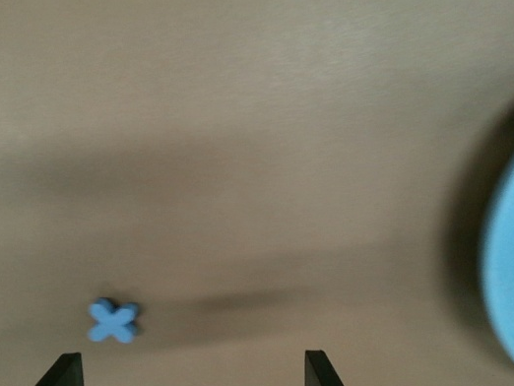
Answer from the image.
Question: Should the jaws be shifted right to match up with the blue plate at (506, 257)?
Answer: Yep

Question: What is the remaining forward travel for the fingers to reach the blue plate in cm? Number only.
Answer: 3.6

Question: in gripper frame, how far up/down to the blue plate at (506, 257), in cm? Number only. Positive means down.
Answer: -3.6

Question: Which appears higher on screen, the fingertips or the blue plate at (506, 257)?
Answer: The blue plate at (506, 257)

